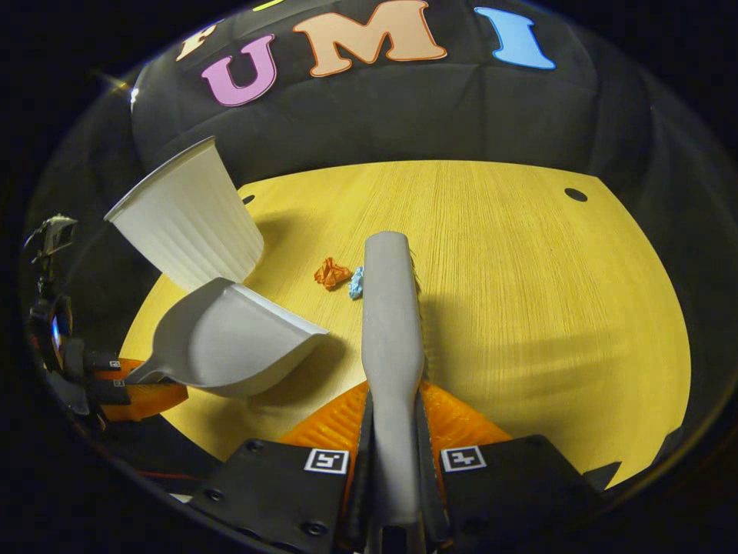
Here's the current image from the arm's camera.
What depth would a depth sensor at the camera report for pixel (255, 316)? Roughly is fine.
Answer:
12 inches
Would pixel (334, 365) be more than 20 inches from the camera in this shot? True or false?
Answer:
false
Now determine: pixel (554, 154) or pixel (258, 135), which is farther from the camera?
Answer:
pixel (258, 135)
